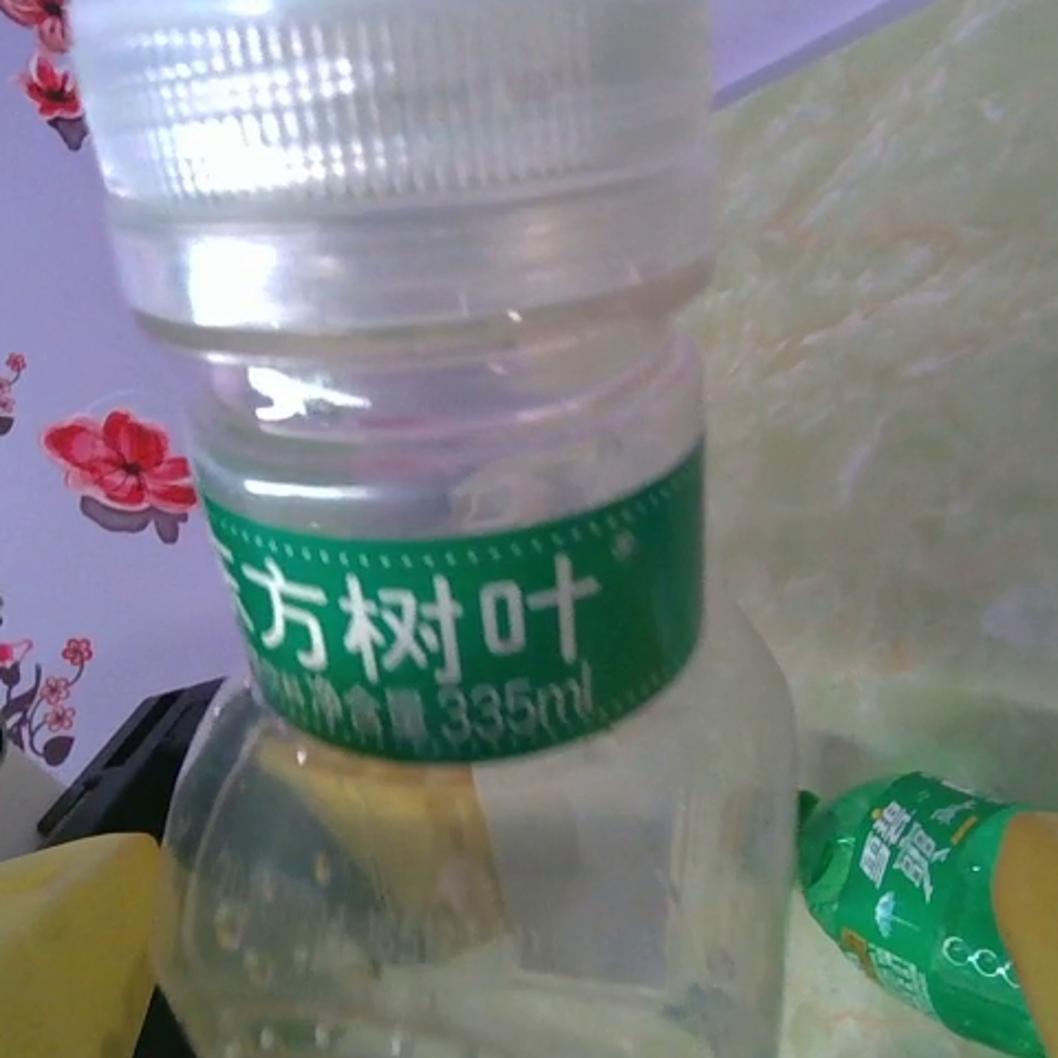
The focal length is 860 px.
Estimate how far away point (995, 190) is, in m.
0.351
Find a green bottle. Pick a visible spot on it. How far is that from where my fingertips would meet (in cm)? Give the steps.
Where the fingertips would meet: pixel (579, 866), depth ≈ 9.3 cm
Green bottle: pixel (898, 854), depth ≈ 22.4 cm
Forward = object depth - fingertip depth = 22.4 - 9.3 = 13.1 cm
Right of the fingertips ≈ 8.6 cm
Down from the fingertips ≈ 4.8 cm
Distance = √(forward² + right² + down²) = √(13.1² + 8.6² + 4.8²) = 16.4 cm
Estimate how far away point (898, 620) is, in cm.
31.7
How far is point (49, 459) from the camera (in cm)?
61.3
